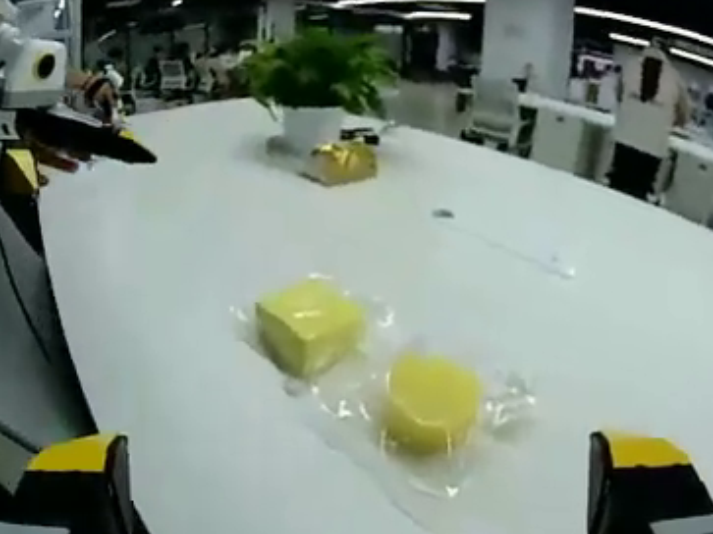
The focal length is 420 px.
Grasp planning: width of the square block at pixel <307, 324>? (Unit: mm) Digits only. 97
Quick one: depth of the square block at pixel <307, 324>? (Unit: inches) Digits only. 14.3
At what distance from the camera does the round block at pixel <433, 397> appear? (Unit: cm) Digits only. 29.5
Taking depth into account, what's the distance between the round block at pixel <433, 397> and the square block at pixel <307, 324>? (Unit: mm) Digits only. 129
